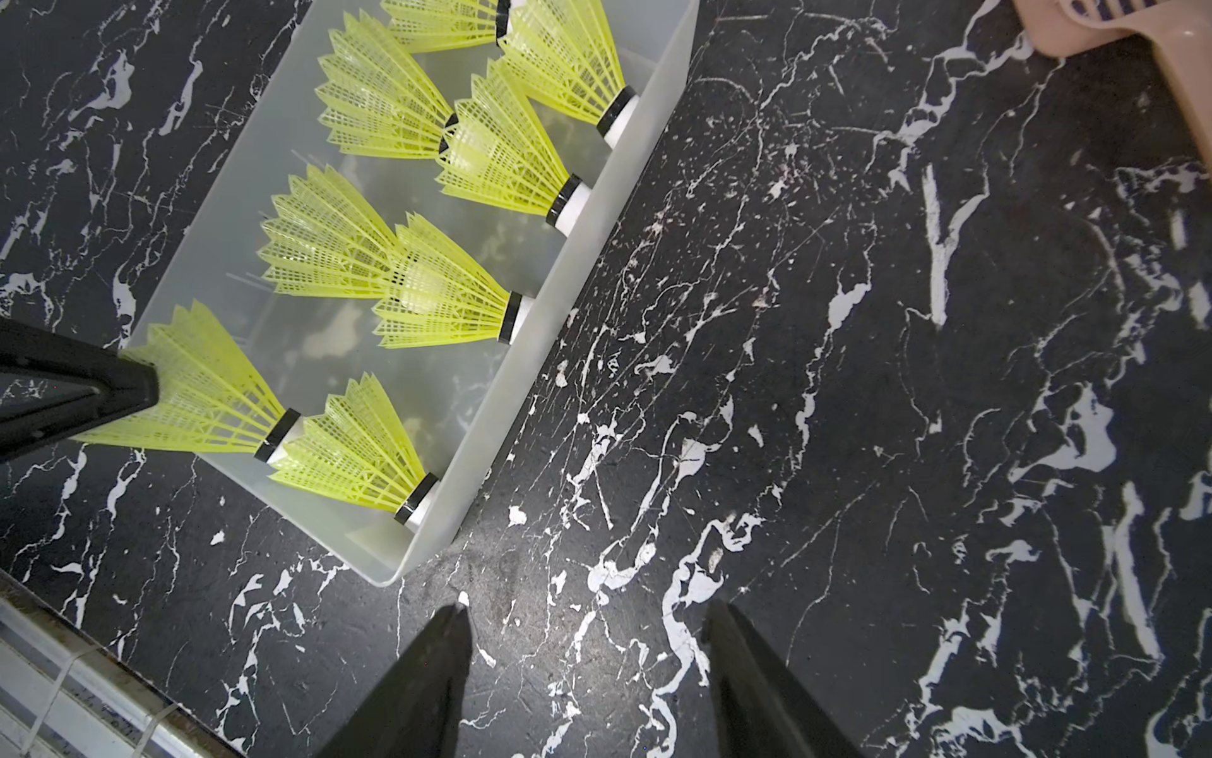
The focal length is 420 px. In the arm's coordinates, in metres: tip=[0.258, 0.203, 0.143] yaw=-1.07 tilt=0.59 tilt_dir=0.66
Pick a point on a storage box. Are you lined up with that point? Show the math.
Storage box: pixel (456, 388)
Spot straight below the gripper: (617, 518)
Error right in the picture ≈ -0.091 m
Error up in the picture ≈ 0.066 m
Picture right, in the arm's axes = (cos(yaw), sin(yaw)) = (cos(-1.07), sin(-1.07)) = (0.480, -0.877)
Picture up, in the arm's axes = (-sin(yaw), cos(yaw)) = (0.877, 0.480)
Move = error right × picture right + error up × picture up = -0.091 × (0.480, -0.877) + 0.066 × (0.877, 0.480) = (0.014, 0.111) m
Goal = tip + move = (0.258, 0.203) + (0.014, 0.111) = (0.272, 0.314) m
Length of the move = √(0.014² + 0.111²) = 0.112 m
Lined up (within 0.02 m)? 0.112 ≥ 0.02, so no
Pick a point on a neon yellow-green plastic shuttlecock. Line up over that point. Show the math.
Neon yellow-green plastic shuttlecock: pixel (351, 459)
Spot straight below the gripper: (617, 518)
Error right in the picture ≈ -0.118 m
Error up in the picture ≈ 0.029 m
Picture right, in the arm's axes = (cos(yaw), sin(yaw)) = (cos(-1.07), sin(-1.07)) = (0.480, -0.877)
Picture up, in the arm's axes = (-sin(yaw), cos(yaw)) = (0.877, 0.480)
Move = error right × picture right + error up × picture up = -0.118 × (0.480, -0.877) + 0.029 × (0.877, 0.480) = (-0.031, 0.117) m
Goal = tip + move = (0.258, 0.203) + (-0.031, 0.117) = (0.227, 0.320) m
Length of the move = √((-0.031)² + 0.117²) = 0.121 m
Lined up before moving (within 0.02 m)? 0.121 ≥ 0.02, so no
